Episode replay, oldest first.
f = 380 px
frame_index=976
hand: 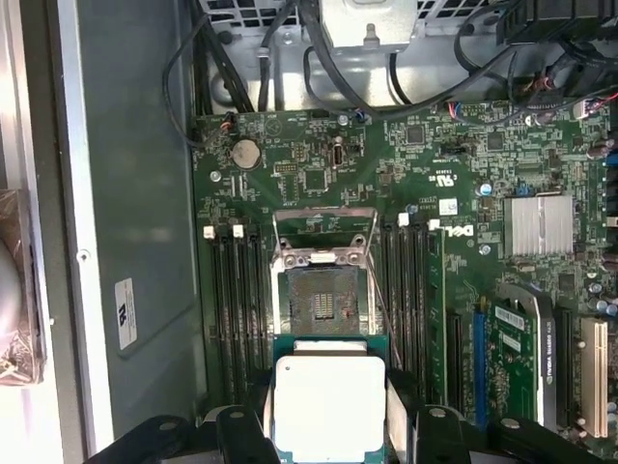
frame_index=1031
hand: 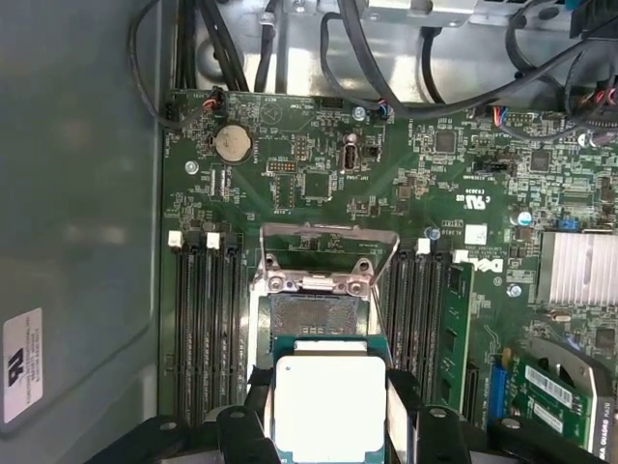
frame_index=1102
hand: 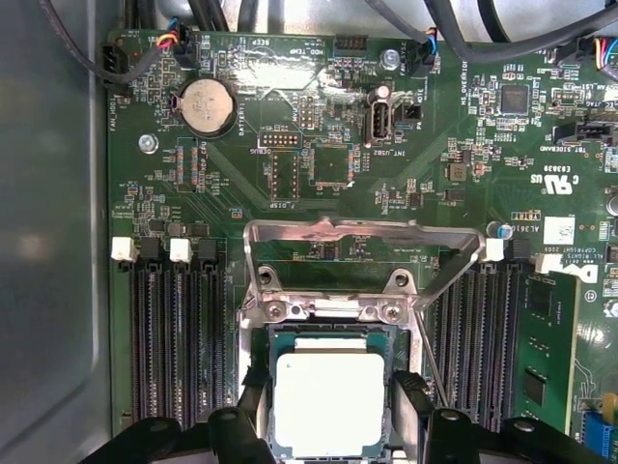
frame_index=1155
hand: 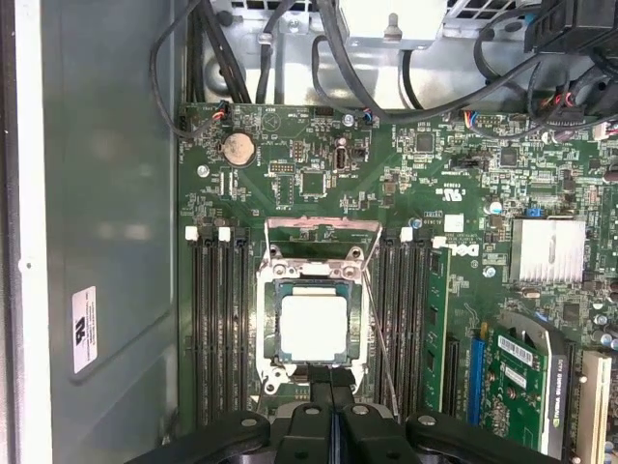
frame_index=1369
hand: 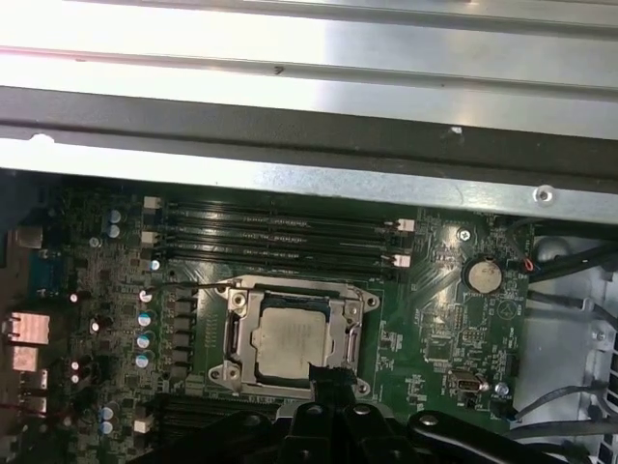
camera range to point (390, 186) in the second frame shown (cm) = 22.6
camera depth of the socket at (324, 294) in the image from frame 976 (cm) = 28.4
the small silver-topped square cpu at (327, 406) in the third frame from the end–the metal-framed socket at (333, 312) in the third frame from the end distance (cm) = 3.7
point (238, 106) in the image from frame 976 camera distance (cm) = 28.9
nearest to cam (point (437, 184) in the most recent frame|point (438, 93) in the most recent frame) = point (437, 184) in the most recent frame
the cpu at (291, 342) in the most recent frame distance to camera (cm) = 23.5
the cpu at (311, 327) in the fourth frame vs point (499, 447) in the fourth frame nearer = point (499, 447) in the fourth frame
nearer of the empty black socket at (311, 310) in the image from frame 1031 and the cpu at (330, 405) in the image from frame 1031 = cpu
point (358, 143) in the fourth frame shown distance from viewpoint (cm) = 25.6
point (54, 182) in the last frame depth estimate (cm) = 23.6
